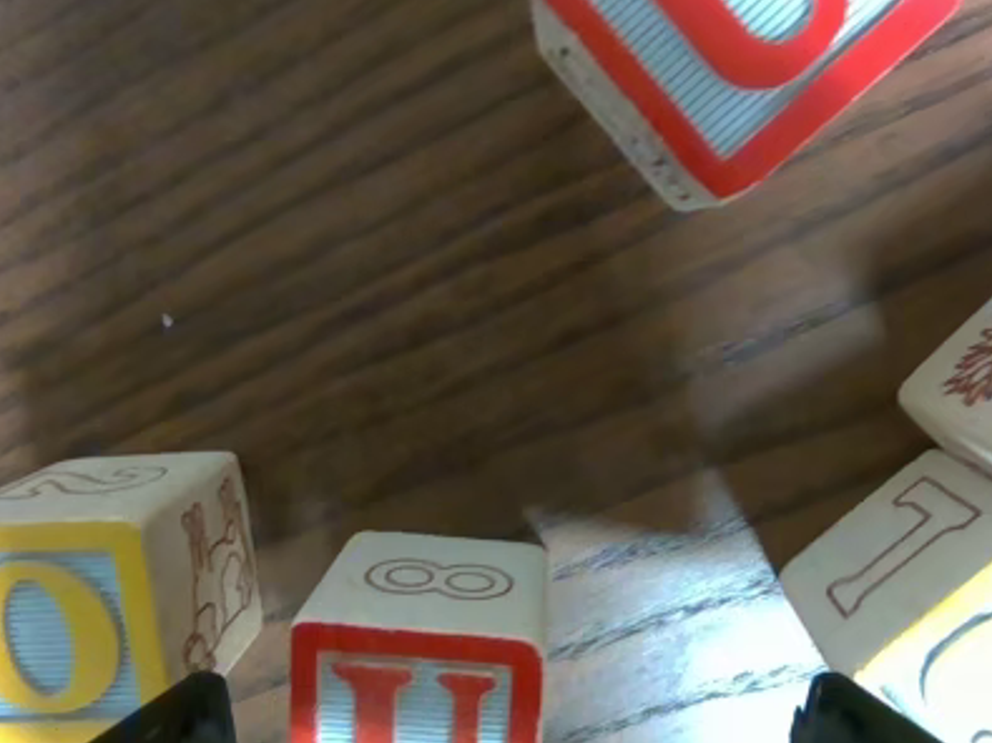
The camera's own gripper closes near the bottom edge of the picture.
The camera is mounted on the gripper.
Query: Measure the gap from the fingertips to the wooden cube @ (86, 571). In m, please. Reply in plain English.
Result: Straight-line range from the fingertips to the wooden cube @ (86, 571): 0.051 m.
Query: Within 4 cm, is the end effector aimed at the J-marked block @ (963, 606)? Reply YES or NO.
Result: NO
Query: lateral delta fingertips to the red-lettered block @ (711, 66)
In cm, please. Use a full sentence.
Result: Taken left-right from the claw, the red-lettered block @ (711, 66) is located 2.1 cm right.
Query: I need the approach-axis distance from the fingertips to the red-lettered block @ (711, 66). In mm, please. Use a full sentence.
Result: Only counting the approach direction, the red-lettered block @ (711, 66) is forward of the fingertip plane by 16 mm.
